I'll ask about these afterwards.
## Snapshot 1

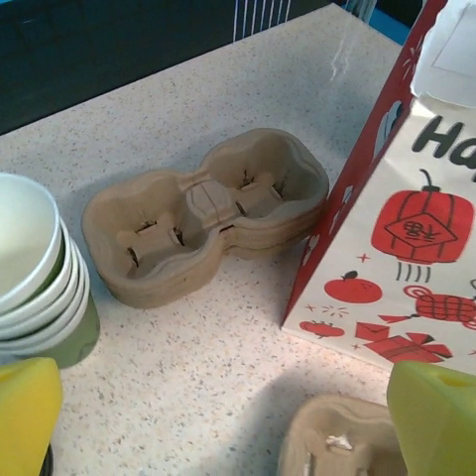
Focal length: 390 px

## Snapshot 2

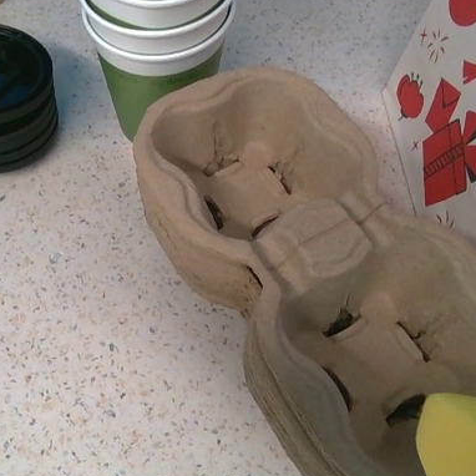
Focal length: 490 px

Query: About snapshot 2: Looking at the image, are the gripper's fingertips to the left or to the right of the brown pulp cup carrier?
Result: Left
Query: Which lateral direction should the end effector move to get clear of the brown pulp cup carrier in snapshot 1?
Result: Right
